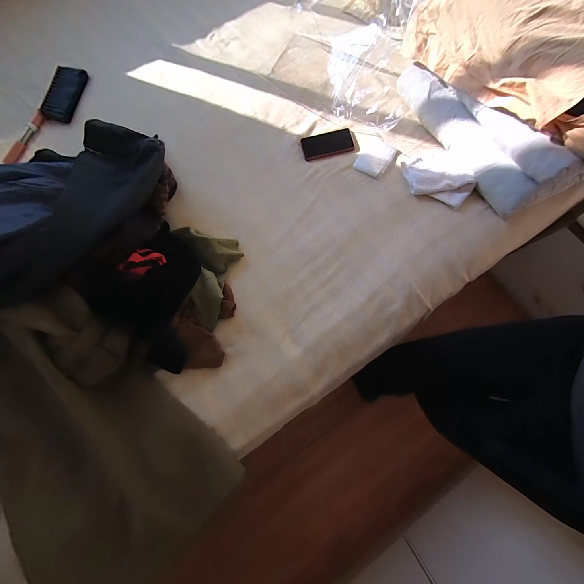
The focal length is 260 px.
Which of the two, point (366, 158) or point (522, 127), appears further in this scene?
point (366, 158)

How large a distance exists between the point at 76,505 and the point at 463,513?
3.468 feet

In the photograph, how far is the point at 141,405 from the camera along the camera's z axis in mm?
611

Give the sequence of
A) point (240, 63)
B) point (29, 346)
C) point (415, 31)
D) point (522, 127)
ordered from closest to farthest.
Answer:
point (29, 346), point (522, 127), point (415, 31), point (240, 63)

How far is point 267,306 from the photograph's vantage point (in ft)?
2.229

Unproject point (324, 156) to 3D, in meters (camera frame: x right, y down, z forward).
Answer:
(0.101, -0.422, 0.808)

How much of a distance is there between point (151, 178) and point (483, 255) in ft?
2.953

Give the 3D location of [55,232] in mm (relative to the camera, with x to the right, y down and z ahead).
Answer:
(-488, -122, 533)

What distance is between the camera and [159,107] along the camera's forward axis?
0.819 metres

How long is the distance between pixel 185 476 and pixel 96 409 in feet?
0.829

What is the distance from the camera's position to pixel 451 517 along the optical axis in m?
0.829

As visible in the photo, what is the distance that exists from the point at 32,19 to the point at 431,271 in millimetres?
1533

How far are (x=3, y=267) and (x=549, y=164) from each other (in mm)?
1176

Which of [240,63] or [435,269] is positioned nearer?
[435,269]

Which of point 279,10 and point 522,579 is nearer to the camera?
point 522,579

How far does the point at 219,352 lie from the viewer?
0.652 m

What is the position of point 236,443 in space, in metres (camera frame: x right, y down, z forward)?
(-0.133, 0.365, 0.625)

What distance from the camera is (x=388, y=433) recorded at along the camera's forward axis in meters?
1.028

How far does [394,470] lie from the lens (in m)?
1.005

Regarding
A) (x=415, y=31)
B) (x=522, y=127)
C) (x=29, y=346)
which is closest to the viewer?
(x=29, y=346)

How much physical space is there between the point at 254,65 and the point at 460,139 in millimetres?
709

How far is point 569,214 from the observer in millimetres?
787

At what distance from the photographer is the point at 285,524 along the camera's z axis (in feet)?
3.463
